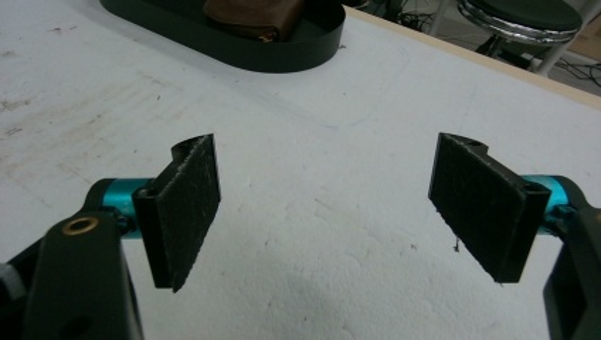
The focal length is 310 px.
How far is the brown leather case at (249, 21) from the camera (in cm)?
32.8
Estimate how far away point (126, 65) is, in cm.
26.7
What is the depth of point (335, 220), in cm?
18.7
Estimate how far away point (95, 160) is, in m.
0.197
